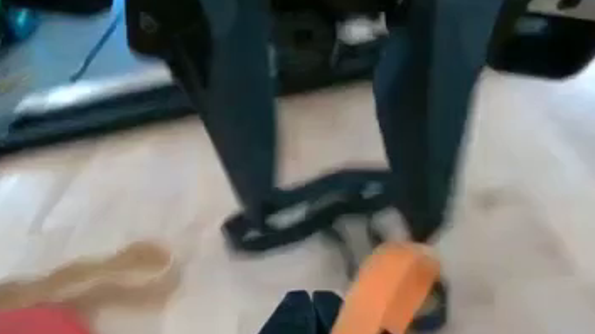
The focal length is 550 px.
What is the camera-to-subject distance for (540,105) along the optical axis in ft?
1.489

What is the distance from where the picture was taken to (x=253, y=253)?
36.1 cm

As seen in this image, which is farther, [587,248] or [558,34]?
[587,248]

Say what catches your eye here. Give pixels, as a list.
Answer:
- orange rubber band (378, 301)
- brown band (75, 279)

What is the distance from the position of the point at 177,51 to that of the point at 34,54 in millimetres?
4565

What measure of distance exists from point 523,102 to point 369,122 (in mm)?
124

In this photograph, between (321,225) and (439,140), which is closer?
(439,140)

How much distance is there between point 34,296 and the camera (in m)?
0.359

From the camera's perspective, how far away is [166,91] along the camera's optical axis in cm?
60.3

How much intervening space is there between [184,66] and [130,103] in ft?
1.590

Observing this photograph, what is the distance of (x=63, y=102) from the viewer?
64.5cm

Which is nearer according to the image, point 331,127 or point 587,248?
point 587,248

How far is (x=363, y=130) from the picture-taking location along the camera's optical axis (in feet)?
1.562

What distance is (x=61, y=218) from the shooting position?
1.471ft

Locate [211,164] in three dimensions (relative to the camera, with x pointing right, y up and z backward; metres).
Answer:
(-0.076, 0.002, -0.475)

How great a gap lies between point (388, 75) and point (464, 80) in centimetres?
3.1

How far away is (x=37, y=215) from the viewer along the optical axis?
462 mm

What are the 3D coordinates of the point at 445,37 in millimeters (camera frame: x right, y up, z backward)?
(32, 28, -125)
